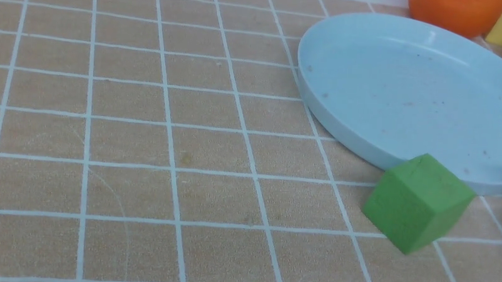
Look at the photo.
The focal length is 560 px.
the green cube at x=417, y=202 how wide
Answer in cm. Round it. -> about 5cm
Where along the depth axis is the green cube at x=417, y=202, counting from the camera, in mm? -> about 283mm
